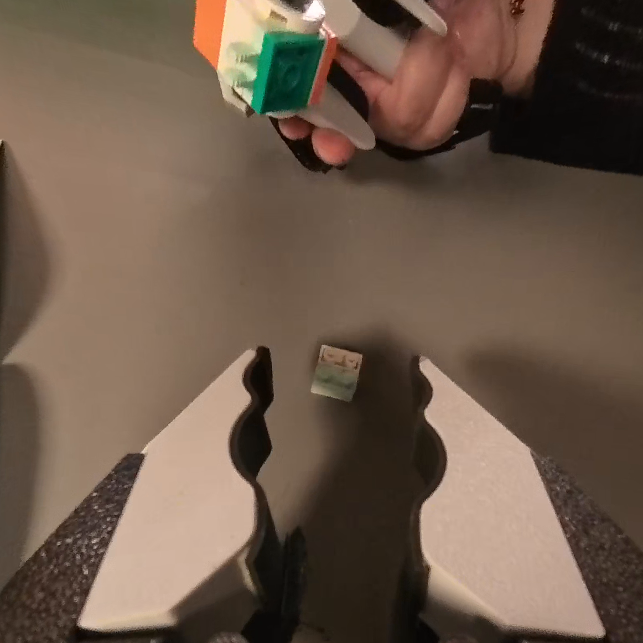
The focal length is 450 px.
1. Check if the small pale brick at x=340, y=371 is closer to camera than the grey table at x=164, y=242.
Yes
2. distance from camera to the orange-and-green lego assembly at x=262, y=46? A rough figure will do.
I'd estimate 11 cm.
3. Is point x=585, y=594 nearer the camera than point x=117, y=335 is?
Yes
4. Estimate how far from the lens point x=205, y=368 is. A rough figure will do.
Roughly 17 cm.
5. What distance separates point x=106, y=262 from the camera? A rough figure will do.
19 cm.
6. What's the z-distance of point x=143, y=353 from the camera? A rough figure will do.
About 17 cm.
